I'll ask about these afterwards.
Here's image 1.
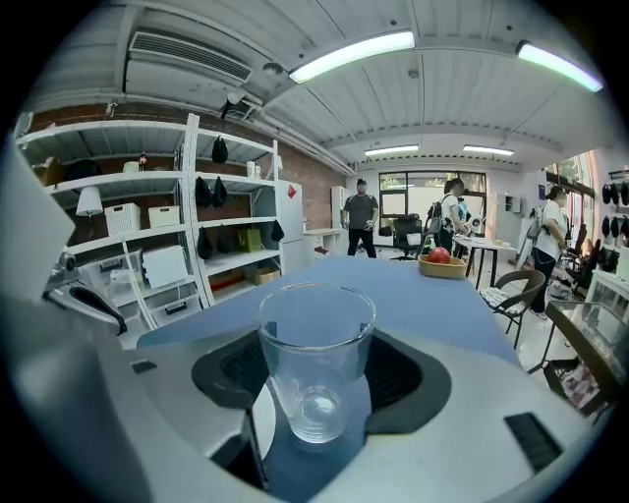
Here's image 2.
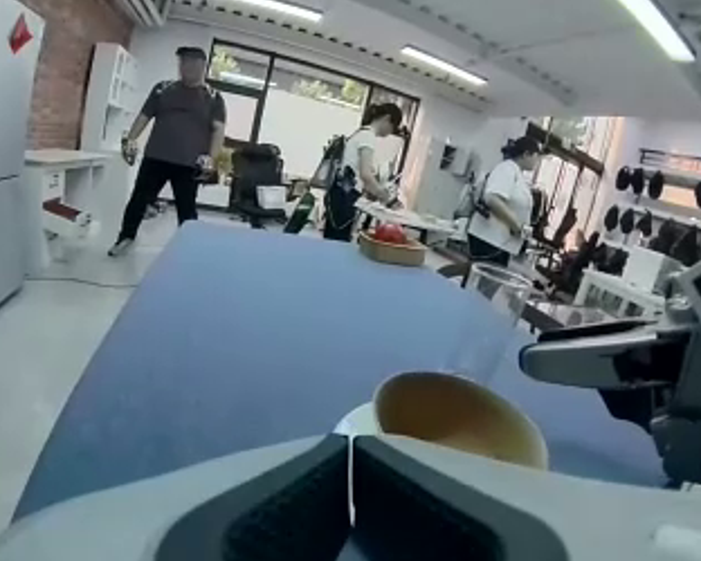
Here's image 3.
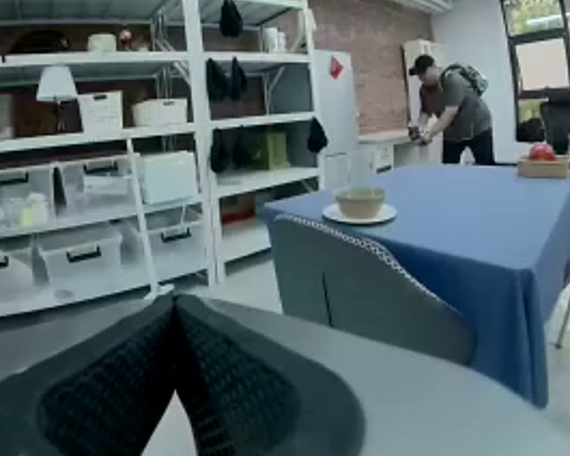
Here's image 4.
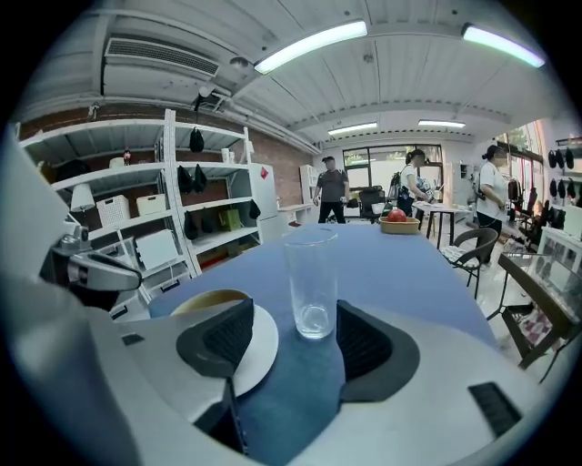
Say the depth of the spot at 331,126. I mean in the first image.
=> The spot at 331,126 lies at roughly 8.1 ft from the camera.
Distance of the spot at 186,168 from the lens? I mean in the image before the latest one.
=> The distance from the camera to the spot at 186,168 is 5.6 ft.
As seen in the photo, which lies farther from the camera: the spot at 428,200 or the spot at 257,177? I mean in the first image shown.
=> In terms of distance to the camera, between the spot at 428,200 and the spot at 257,177 the larger belongs to the spot at 428,200.
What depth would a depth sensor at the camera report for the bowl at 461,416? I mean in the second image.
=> The bowl at 461,416 appears at a camera distance of 0.8 ft.
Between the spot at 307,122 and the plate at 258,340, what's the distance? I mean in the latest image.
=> A straight line from the spot at 307,122 to the plate at 258,340 would be 13.1 ft long.
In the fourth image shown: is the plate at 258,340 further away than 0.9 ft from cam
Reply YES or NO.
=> NO.
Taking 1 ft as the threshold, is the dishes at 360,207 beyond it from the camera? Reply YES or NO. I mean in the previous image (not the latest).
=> YES.
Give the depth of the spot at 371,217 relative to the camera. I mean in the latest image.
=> The camera is separated from the spot at 371,217 by 9.4 ft.
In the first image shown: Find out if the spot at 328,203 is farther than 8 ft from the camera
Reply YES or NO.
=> YES.
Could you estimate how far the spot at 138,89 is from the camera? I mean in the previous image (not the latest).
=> The spot at 138,89 appears at a camera distance of 6.6 ft.
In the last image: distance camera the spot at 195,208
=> From the lens, the spot at 195,208 is about 3.8 ft away.
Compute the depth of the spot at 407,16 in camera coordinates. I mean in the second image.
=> The camera sees the spot at 407,16 at a depth of 9.8 ft.
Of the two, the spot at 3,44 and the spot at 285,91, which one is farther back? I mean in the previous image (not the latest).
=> Between the spot at 3,44 and the spot at 285,91, the more distant from the lens is the spot at 285,91.
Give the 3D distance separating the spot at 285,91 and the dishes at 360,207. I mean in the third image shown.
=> The segment joining the spot at 285,91 and the dishes at 360,207 has a length of 7.0 ft.
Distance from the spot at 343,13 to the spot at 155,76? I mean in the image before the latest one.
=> The segment joining the spot at 155,76 and the spot at 343,13 has a length of 8.1 ft.
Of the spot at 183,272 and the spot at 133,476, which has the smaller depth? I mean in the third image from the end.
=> Of the spot at 183,272 and the spot at 133,476, nearest the camera position is the spot at 133,476.
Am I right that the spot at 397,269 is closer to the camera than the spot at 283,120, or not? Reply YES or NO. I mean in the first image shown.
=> YES.
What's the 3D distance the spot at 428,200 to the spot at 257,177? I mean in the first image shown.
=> The distance separating the spot at 428,200 and the spot at 257,177 is roughly 15.4 ft.
